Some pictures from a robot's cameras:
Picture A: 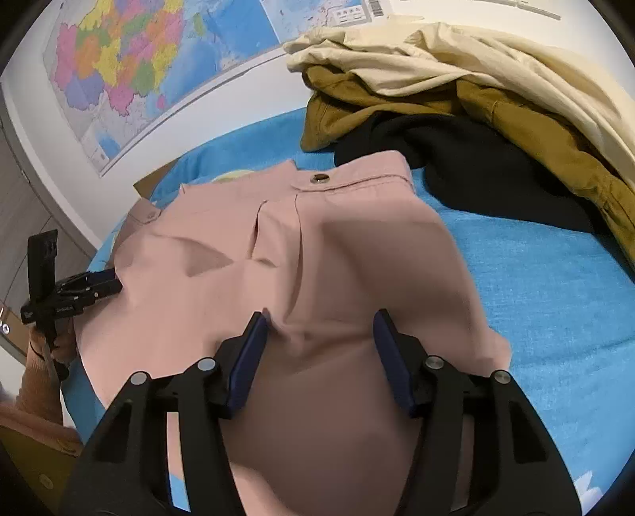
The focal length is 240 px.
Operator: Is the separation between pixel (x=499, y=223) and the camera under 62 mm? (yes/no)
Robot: No
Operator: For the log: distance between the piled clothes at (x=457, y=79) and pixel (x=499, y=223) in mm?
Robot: 126
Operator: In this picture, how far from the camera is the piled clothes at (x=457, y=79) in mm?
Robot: 140
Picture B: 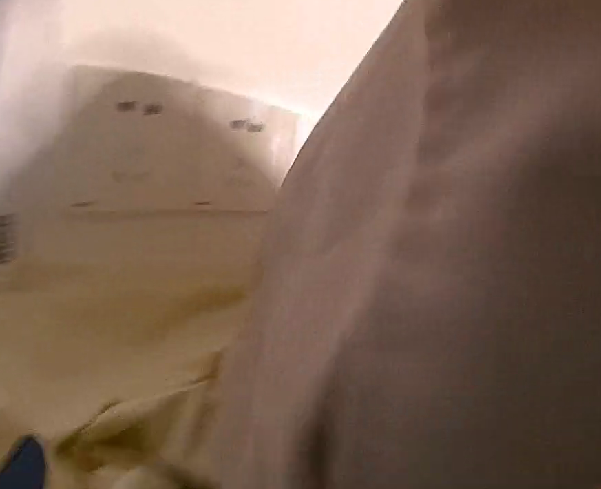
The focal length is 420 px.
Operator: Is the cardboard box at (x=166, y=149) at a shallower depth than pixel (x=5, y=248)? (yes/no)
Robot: No
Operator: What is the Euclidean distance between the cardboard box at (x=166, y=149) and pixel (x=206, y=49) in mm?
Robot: 59
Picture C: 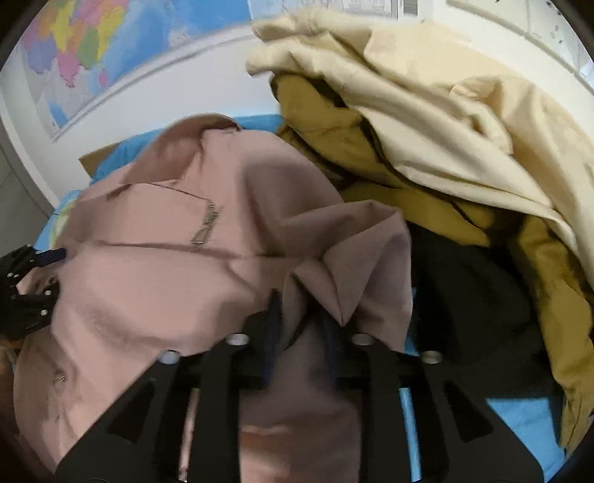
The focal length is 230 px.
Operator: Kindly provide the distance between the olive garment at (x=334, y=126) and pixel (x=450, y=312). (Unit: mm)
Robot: 118
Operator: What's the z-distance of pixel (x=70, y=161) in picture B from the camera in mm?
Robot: 168
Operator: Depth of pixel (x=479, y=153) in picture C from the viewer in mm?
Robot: 80
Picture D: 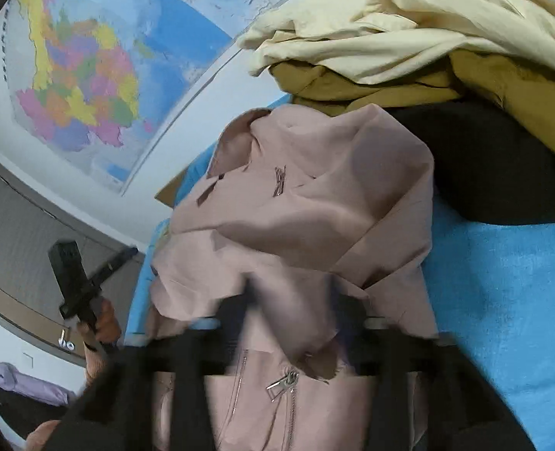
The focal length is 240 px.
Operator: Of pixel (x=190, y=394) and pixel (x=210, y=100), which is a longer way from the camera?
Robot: pixel (x=210, y=100)
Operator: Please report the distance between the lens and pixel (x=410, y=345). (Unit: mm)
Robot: 62
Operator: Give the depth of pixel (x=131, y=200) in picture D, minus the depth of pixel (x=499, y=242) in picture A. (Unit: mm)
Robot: 653
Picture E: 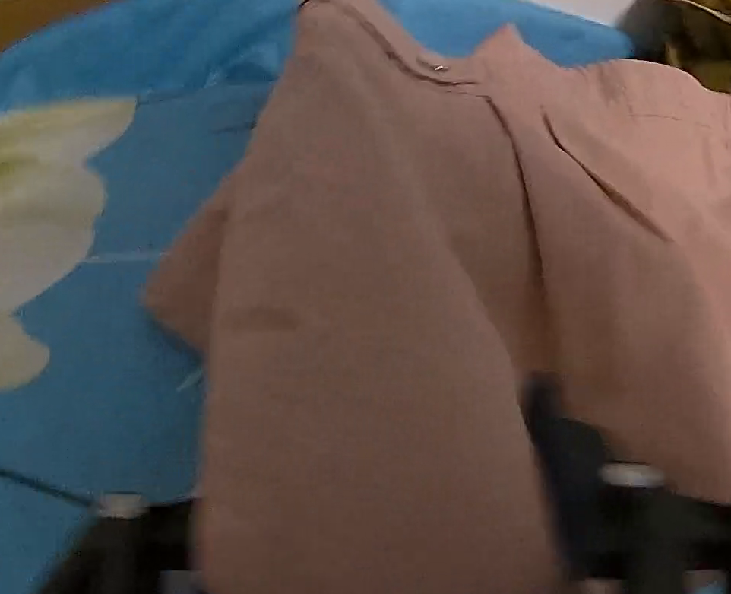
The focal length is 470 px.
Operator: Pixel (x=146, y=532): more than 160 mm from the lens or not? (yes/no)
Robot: No
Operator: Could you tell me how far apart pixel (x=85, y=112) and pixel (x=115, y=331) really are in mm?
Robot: 124
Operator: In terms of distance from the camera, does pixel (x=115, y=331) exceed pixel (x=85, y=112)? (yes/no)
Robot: No
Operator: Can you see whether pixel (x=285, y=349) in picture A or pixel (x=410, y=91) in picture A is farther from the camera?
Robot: pixel (x=410, y=91) in picture A
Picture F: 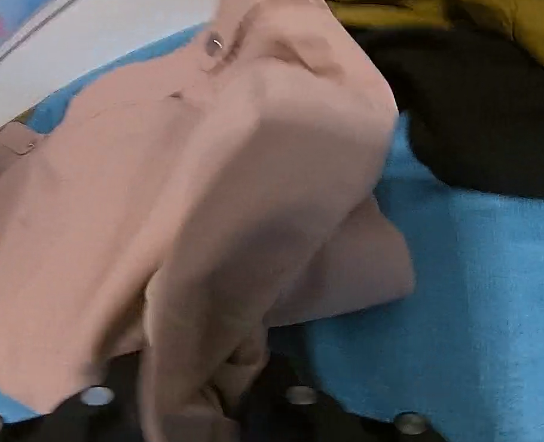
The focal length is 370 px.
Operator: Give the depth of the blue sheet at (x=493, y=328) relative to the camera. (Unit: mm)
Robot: 116
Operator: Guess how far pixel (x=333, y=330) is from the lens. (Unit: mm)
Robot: 141
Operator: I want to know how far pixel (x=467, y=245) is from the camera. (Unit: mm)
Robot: 140
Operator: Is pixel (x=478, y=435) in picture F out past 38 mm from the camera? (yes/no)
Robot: Yes
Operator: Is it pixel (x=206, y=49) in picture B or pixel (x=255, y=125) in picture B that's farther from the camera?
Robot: pixel (x=255, y=125) in picture B
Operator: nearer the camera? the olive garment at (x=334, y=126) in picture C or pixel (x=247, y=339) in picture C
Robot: pixel (x=247, y=339) in picture C
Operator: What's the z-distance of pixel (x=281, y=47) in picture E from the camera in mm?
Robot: 265
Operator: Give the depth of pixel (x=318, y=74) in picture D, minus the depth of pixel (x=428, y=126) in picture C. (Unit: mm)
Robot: 72
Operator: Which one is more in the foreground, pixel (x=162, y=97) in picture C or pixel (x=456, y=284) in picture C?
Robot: pixel (x=456, y=284) in picture C
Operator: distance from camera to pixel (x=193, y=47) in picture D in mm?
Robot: 259
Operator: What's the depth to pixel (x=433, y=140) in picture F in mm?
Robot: 158
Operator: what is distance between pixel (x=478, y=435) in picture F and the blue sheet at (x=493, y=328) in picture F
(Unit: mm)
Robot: 39
